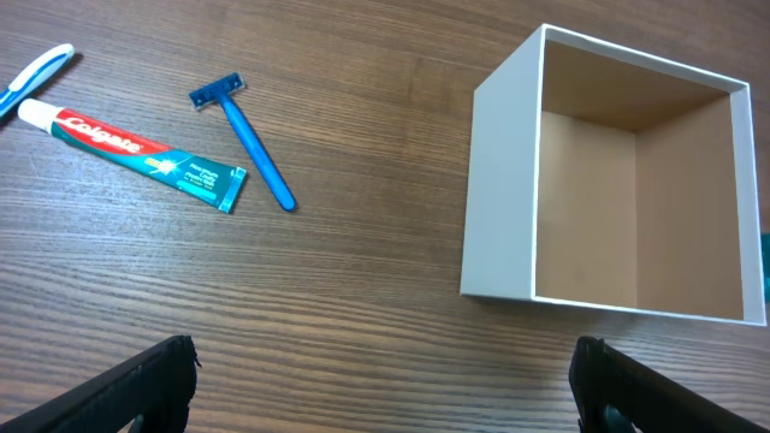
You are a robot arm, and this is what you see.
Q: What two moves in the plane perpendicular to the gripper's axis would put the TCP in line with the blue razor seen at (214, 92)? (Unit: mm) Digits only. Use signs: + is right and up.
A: [-128, 29]
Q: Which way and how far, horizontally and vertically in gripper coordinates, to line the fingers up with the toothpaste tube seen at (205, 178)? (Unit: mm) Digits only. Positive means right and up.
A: [-130, -26]
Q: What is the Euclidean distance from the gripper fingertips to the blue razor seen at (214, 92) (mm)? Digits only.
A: 267
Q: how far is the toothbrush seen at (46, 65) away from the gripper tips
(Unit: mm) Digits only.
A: 325
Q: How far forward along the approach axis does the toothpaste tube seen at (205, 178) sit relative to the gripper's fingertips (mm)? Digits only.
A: 193
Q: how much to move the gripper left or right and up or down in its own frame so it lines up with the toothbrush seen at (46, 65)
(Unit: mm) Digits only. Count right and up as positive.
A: [-237, 49]
